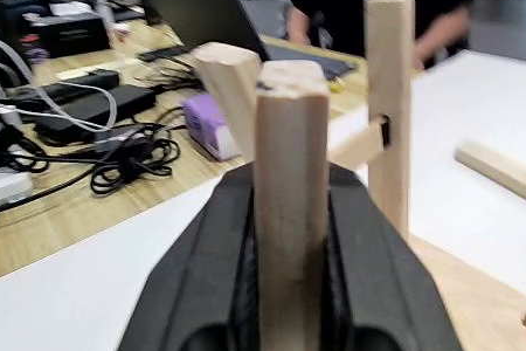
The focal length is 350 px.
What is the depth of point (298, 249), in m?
0.067
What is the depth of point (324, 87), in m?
0.062
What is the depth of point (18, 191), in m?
0.471
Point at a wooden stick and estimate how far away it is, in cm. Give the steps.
Pixel: (291, 87)
Endpoints: (257, 246), (323, 246)
Span in the image = 323 − 257 = 66 px
Physical span ≈ 1.2 cm
Depth = focal length × physical span ÷ span in the image = 350 × 1.2 ÷ 66 = 6.4 cm
